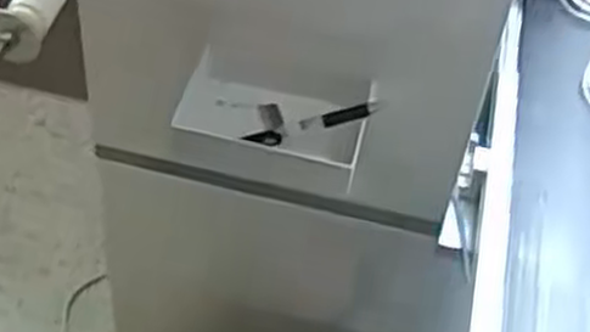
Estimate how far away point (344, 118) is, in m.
0.756
